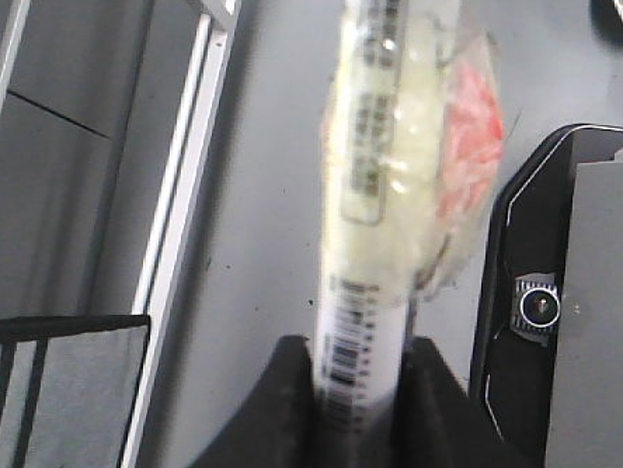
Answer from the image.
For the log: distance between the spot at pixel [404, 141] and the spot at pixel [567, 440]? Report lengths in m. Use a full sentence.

As the crow flies, the spot at pixel [404, 141] to the spot at pixel [567, 440] is 0.775 metres.

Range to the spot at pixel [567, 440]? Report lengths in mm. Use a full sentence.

From the viewpoint of this photo, the spot at pixel [567, 440] is 775 millimetres away.

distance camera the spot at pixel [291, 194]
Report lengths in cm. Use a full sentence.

The distance from the camera to the spot at pixel [291, 194] is 108.9 centimetres.

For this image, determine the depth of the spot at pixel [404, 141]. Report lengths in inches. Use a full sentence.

The spot at pixel [404, 141] lies at roughly 3.6 inches from the camera.

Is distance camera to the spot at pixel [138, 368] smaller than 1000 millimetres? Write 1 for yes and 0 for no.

1

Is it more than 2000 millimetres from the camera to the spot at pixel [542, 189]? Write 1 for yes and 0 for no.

0

